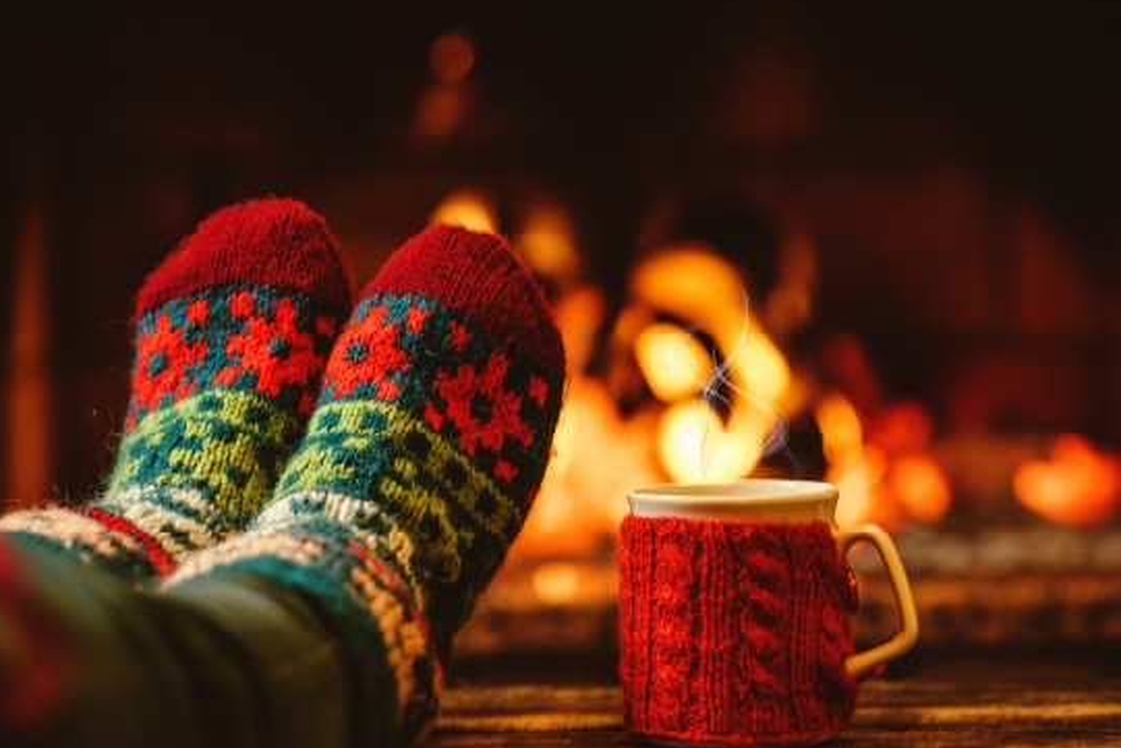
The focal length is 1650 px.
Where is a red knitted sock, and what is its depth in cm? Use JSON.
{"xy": [210, 390], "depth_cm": 76.8}
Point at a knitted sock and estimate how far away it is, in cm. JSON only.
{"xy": [413, 467], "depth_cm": 66.1}
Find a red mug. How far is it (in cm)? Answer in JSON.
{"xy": [744, 616], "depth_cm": 57.0}
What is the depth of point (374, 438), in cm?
66.7
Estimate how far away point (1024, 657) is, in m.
1.135
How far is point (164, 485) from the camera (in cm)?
69.5
